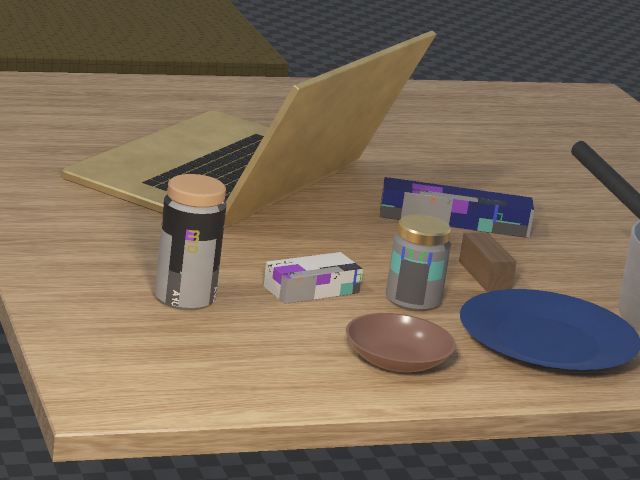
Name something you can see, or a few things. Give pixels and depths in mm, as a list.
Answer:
- block (487, 261): 2093 mm
- jar (418, 263): 1993 mm

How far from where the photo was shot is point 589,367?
1.905 meters

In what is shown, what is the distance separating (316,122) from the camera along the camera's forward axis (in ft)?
7.138

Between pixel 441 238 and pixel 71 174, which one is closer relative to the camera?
pixel 441 238

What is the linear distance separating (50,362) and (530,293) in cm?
57.0

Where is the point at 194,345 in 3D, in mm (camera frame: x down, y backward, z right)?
(108, -1874, -128)

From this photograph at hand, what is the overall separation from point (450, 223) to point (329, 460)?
128.2 centimetres

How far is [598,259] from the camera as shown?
7.319ft

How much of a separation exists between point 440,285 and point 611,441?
175.7cm

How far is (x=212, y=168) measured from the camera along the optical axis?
7.592 feet

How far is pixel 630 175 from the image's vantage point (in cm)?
253.2

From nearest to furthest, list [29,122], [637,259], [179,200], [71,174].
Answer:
[179,200] → [637,259] → [71,174] → [29,122]

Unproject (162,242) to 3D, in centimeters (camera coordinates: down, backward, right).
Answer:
(0.3, -193.2, -16.6)

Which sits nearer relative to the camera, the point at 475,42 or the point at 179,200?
the point at 179,200

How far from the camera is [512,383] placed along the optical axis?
1886 millimetres

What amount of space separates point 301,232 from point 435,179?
0.296 meters

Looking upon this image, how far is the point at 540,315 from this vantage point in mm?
2041

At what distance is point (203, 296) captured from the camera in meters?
1.943
